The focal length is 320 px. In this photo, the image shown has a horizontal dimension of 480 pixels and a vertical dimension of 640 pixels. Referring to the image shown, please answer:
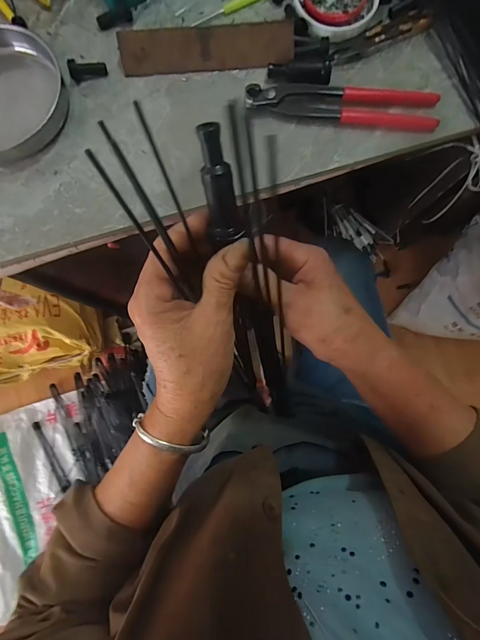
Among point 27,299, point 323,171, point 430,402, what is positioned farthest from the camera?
point 27,299

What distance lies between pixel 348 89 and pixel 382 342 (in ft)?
0.922

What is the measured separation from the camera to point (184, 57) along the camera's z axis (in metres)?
0.349

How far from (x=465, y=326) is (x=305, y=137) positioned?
2.835ft

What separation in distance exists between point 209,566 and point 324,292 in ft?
0.578

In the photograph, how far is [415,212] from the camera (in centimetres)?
86.7

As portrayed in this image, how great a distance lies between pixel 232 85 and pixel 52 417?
1.126 meters

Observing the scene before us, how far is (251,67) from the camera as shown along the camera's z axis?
357 millimetres

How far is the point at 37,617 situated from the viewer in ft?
0.695

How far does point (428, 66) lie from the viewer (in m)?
0.356

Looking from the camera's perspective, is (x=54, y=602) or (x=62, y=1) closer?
(x=54, y=602)

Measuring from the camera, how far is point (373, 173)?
3.337 ft

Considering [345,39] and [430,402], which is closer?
[430,402]

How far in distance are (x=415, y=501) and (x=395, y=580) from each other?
0.053m

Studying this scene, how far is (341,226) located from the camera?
111.3 cm

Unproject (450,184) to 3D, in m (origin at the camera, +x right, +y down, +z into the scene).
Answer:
(0.475, -0.306, 0.729)

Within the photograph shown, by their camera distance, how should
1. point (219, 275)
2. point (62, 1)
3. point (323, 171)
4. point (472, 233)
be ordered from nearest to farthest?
point (219, 275) < point (323, 171) < point (62, 1) < point (472, 233)

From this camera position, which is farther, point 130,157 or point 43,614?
point 130,157

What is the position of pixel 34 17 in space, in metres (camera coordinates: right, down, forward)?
(-0.237, -0.350, 0.378)

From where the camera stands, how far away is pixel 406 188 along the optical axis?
2.850ft

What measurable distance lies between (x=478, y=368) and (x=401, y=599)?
46.65 inches

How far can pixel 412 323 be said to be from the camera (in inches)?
41.21

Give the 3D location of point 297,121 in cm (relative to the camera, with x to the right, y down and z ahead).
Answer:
(6.2, -21.3, 34.8)
